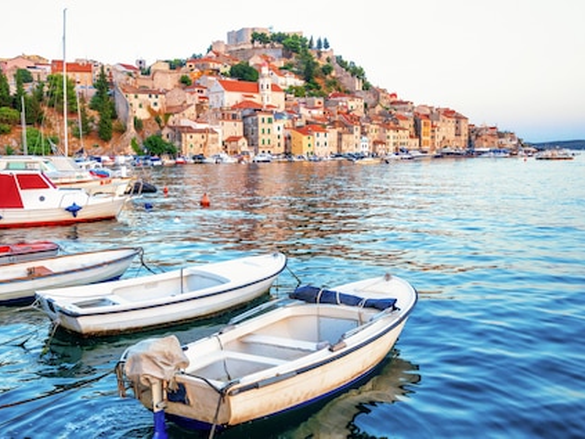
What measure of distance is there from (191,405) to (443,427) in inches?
113

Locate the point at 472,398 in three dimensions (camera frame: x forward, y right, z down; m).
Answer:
(6.73, 2.28, 2.26)

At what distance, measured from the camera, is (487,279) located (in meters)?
12.7

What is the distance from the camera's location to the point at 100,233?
66.8ft

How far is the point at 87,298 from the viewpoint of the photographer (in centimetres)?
901

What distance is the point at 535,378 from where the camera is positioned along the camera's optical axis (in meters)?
7.22

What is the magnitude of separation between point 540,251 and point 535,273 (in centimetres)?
314

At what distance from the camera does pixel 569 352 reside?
8.14m

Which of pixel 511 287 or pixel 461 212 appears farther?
pixel 461 212

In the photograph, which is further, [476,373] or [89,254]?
[89,254]

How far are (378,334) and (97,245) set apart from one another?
43.2ft

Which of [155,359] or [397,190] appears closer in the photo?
[155,359]

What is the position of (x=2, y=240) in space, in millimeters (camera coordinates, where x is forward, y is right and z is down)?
(18344, -9747, 697)

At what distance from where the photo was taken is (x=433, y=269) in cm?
1388

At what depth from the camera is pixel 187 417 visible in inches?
215

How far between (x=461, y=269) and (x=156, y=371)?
10278mm

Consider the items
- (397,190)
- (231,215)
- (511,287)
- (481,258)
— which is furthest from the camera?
(397,190)

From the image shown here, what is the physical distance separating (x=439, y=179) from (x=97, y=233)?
3996 cm

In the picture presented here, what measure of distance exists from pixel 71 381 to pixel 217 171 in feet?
202

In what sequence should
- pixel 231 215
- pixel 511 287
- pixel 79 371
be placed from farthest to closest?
pixel 231 215, pixel 511 287, pixel 79 371

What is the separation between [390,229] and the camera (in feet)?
68.8

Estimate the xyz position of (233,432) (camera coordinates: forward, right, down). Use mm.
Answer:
(5766, -634, 2281)

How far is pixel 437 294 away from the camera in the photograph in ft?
37.7
